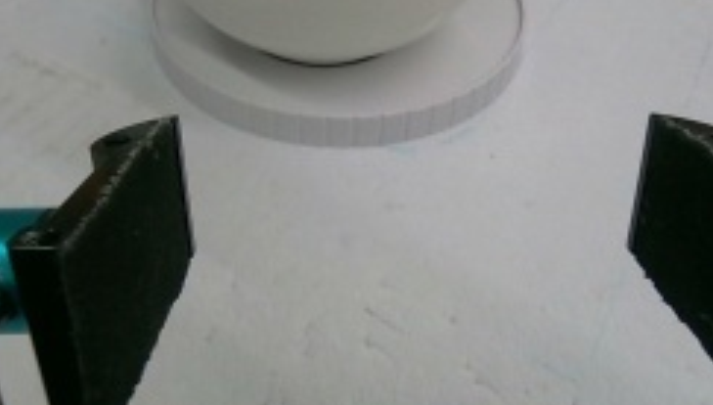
Please tell me the depth of pixel (356,394) as seen from the camera.
Options: 10.9 inches | 7.0 inches
7.0 inches
Please tell me the depth of pixel (89,315) as seen from the camera.
Options: 3.1 inches | 6.5 inches | 13.6 inches | 28.5 inches
3.1 inches
Please tell me the depth of pixel (426,394) as seen from the camera.
Options: 13.1 inches | 7.1 inches
7.1 inches
Please tell me the depth of pixel (476,247) as seen from the camera.
Options: 4.8 inches | 2.8 inches | 8.4 inches
8.4 inches
Please tell me the depth of pixel (394,92) as seen from the camera.
Options: 9.6 inches | 23.2 inches | 14.9 inches
9.6 inches
Please tell me the depth of pixel (532,286) as seen from the camera.
Options: 12.3 inches | 8.0 inches | 18.8 inches
8.0 inches
